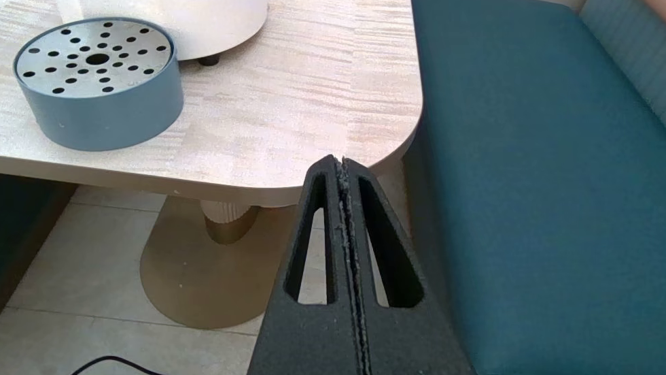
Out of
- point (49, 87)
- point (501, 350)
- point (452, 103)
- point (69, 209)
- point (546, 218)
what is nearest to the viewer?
point (49, 87)

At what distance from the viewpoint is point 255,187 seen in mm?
319

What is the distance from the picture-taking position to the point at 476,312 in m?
0.62

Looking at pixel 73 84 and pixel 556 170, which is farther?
pixel 556 170

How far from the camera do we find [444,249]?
0.73 meters

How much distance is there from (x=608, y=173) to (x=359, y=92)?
0.64 metres

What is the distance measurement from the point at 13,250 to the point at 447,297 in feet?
3.06

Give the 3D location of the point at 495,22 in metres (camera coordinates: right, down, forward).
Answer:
(0.438, -0.448, 1.227)

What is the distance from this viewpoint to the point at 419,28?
117.1 cm

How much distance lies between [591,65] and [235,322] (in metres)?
1.05

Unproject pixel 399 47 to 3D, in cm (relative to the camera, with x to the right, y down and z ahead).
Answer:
(7.1, -15.1, 48.1)

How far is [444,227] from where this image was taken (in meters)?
0.75

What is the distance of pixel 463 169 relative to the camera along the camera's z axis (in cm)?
80.4

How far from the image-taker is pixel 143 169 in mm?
318

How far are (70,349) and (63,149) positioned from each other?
2.563 ft

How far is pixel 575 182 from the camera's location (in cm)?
80.8

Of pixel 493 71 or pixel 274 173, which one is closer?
pixel 274 173
